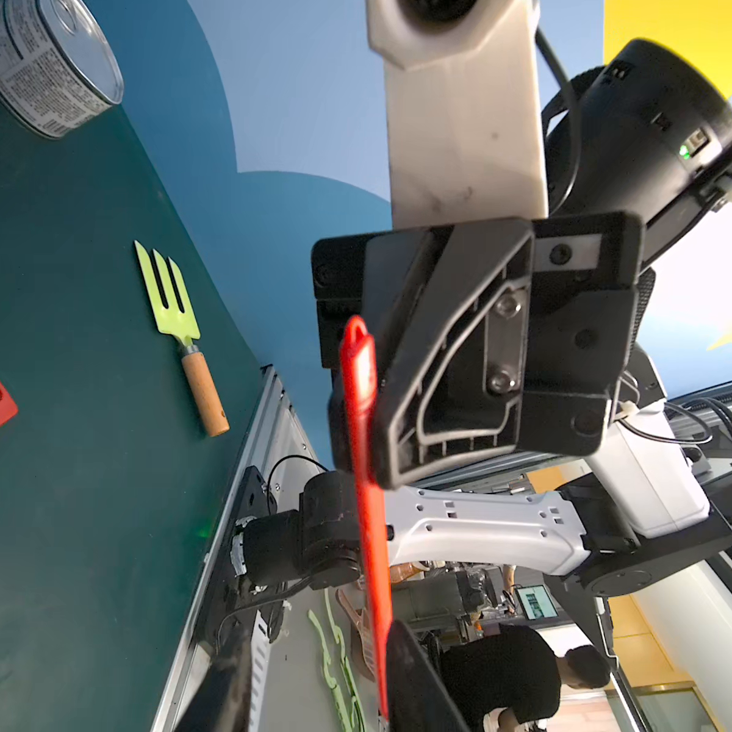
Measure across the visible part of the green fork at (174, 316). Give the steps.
Real size ≈ 18.2 cm
Opposite edges: (154, 249), (211, 435)
Size in the image = sqrt((211 - 154)^2 + (435 - 249)^2) = 195 px
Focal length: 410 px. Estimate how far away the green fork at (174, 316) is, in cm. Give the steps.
Distance from the camera = focal length * real size / size in the image = 410 * 18.2 / 195 = 38.3 cm
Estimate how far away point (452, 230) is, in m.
0.114
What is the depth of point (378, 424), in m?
0.074
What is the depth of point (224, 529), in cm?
39.3
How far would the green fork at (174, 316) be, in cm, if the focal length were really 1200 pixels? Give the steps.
Distance from the camera = focal length * real size / size in the image = 1200 * 18.2 / 195 = 112.0 cm
